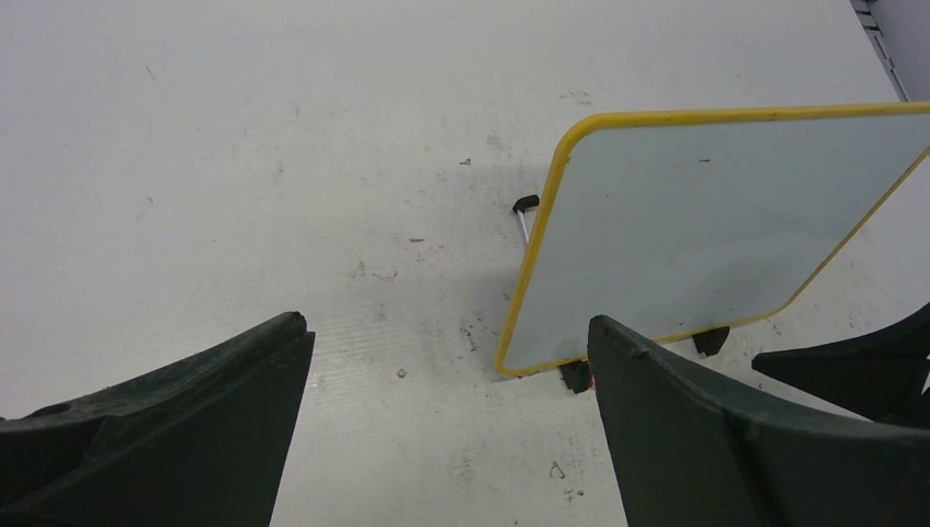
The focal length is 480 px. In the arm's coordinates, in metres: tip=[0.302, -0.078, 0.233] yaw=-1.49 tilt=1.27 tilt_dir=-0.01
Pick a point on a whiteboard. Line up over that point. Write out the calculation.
Whiteboard: at (705, 203)
Going straight down, the gripper lands at: (374, 395)
Offset right in the image ≈ 0.172 m
Offset up in the image ≈ 0.102 m
Image right, in the arm's axes = (cos(yaw), sin(yaw)) = (cos(-1.49), sin(-1.49)) = (0.081, -0.997)
Image up, in the arm's axes = (-sin(yaw), cos(yaw)) = (0.997, 0.081)
Move = offset right × image right + offset up × image up = 0.172 × (0.081, -0.997) + 0.102 × (0.997, 0.081) = (0.116, -0.163) m
Goal = tip + move = (0.302, -0.078) + (0.116, -0.163) = (0.418, -0.241) m
Length of the move = √(0.116² + (-0.163)²) = 0.200 m
Lined up before the move (within 0.02 m)? 0.200 ≥ 0.02, so no
